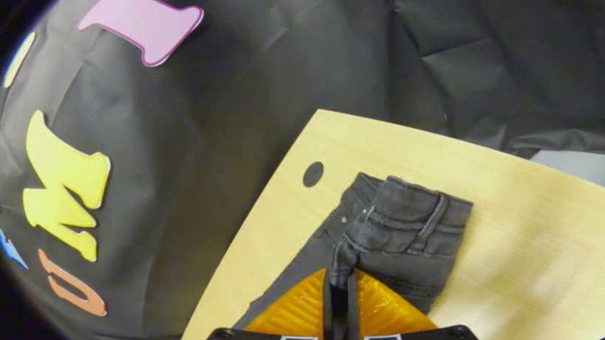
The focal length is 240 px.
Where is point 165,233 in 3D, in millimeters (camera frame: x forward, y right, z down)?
(500, -346, 171)

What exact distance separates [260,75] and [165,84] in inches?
8.73

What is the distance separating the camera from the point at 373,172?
340 millimetres

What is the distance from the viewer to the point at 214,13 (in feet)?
1.309

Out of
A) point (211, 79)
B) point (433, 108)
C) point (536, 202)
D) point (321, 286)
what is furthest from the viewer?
point (433, 108)

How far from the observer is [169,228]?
1.648 feet

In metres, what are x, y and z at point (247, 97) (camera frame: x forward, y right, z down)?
(0.514, -0.130, -0.187)

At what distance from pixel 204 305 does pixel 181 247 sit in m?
0.240

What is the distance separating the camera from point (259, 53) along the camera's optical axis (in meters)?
0.490

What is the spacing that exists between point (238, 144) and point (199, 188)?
0.147 metres

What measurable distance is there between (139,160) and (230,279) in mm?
382

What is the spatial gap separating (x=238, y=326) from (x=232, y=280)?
13.8 cm

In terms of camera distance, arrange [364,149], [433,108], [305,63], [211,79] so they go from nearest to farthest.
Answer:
[364,149], [211,79], [305,63], [433,108]

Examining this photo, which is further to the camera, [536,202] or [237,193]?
[237,193]

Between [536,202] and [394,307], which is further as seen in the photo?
[536,202]

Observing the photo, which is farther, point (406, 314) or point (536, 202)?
point (536, 202)

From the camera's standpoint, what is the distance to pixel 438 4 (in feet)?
1.378

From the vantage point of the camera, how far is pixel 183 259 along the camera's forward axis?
1.791ft

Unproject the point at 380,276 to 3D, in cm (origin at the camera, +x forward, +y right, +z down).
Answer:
(13.9, 5.0, 8.2)

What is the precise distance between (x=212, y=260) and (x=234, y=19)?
0.696 meters

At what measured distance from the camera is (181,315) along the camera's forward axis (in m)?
0.598

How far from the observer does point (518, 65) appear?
1.406ft

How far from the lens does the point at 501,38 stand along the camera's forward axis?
0.394m
